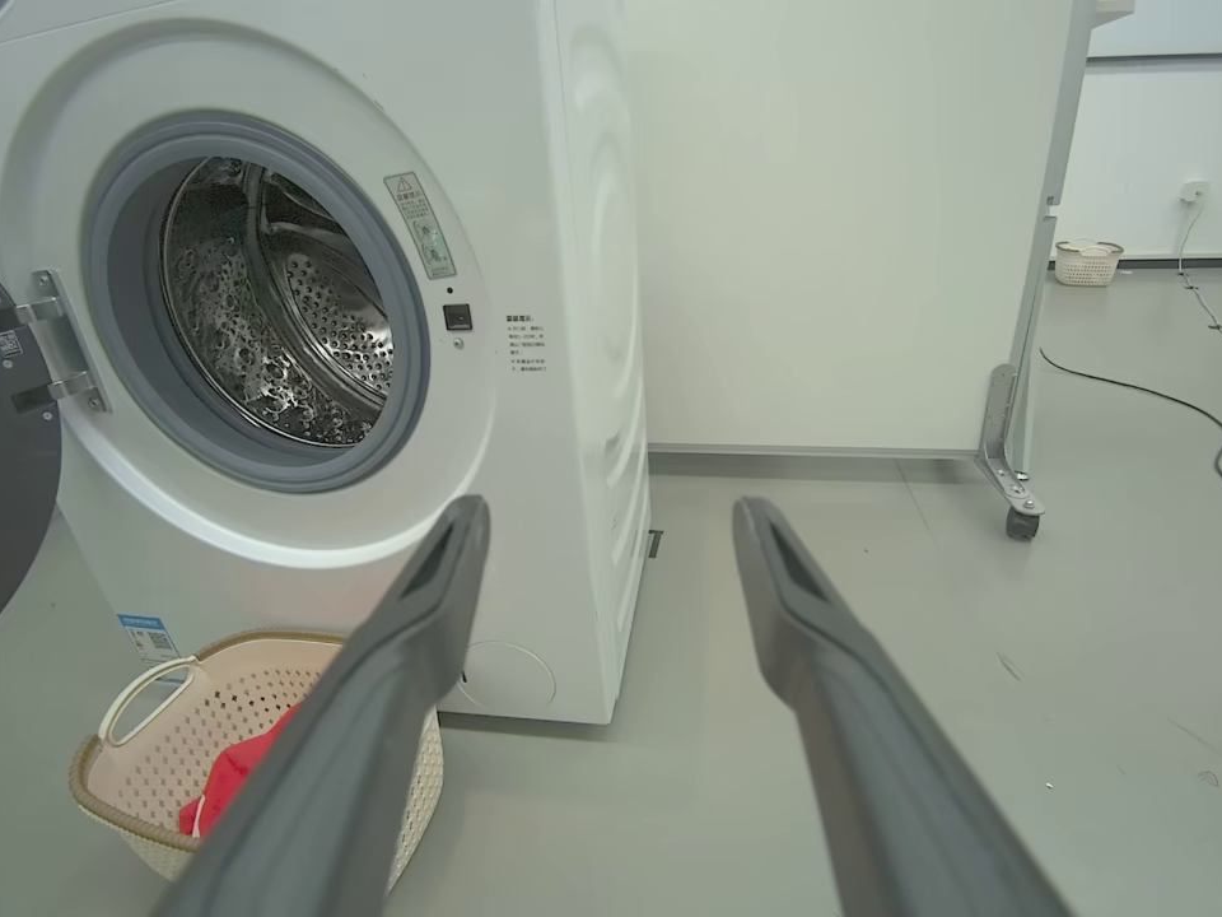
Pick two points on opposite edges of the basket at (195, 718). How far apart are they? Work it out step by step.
Actual size ≈ 22.9 cm
Edge pixels: (116, 830), (257, 632)
Size in pixels = √((257 - 116)² + (830 - 632)²) = 243 px
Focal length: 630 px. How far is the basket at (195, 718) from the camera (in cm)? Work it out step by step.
Distance = focal length × actual size / size in pixels = 630 × 22.9 / 243 = 59.4 cm
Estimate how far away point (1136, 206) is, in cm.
260.7
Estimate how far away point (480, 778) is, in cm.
66.5
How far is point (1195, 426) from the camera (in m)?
1.27
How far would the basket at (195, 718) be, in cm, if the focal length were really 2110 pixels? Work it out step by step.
Distance = focal length × actual size / size in pixels = 2110 × 22.9 / 243 = 198.8 cm
